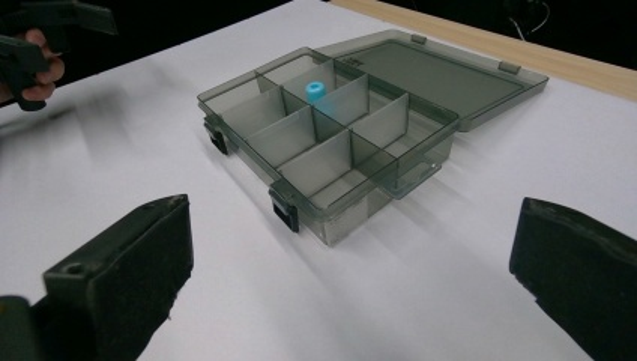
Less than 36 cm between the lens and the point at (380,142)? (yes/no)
yes

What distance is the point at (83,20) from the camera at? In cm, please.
35 cm

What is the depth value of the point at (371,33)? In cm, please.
41 cm

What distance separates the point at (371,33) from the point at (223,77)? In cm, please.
20 cm

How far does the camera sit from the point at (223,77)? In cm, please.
42 cm

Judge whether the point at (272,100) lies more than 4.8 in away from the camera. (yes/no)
yes

